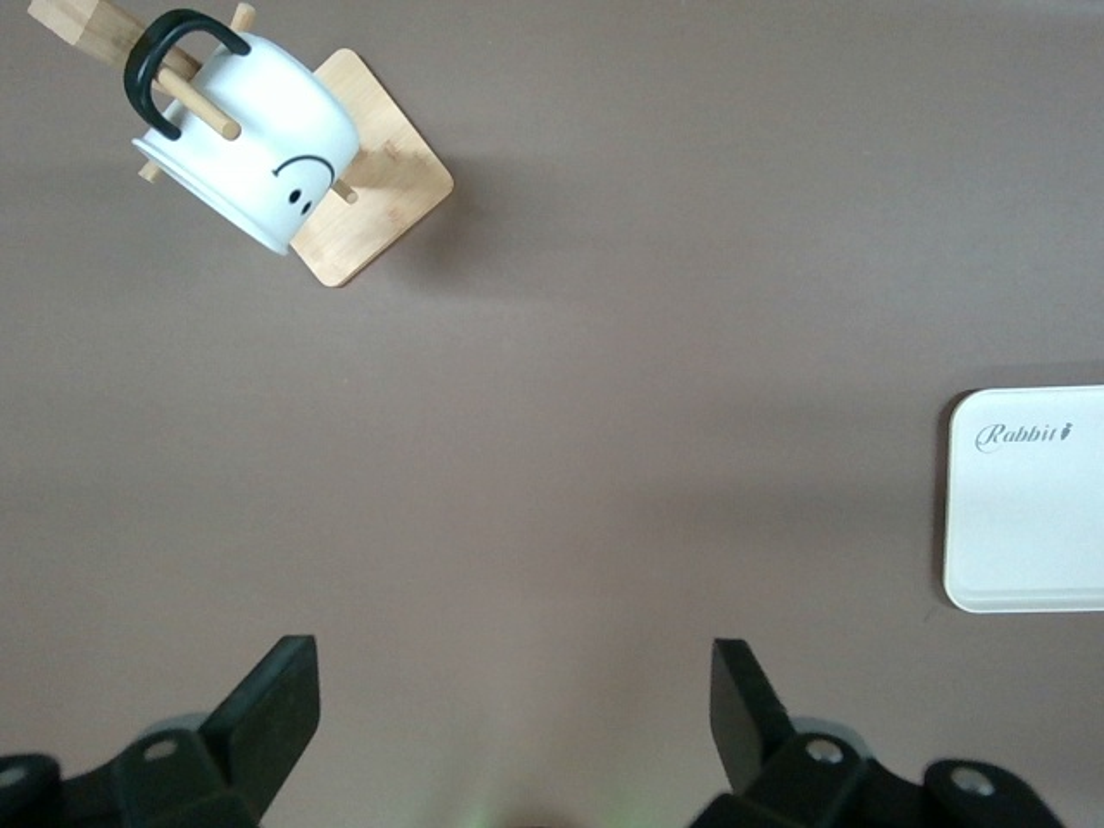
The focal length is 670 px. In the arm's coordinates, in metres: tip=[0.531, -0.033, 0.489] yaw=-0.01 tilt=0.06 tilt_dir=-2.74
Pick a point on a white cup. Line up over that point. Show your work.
White cup: pixel (266, 180)
Going straight down, the gripper lands at: (576, 427)
Error right in the image ≈ -0.156 m
Error up in the image ≈ 0.172 m
Image right, in the arm's axes = (cos(yaw), sin(yaw)) = (cos(-0.01), sin(-0.01)) = (1.000, -0.010)
Image up, in the arm's axes = (-sin(yaw), cos(yaw)) = (0.010, 1.000)
Move = error right * image right + error up * image up = -0.156 * (1.000, -0.010) + 0.172 * (0.010, 1.000) = (-0.154, 0.174) m
Goal = tip + move = (0.531, -0.033) + (-0.154, 0.174) = (0.377, 0.141) m
Distance to move = sqrt((-0.154)^2 + 0.174^2) = 0.232 m
Lined up already (within 0.02 m)? 0.232 >= 0.02, so no
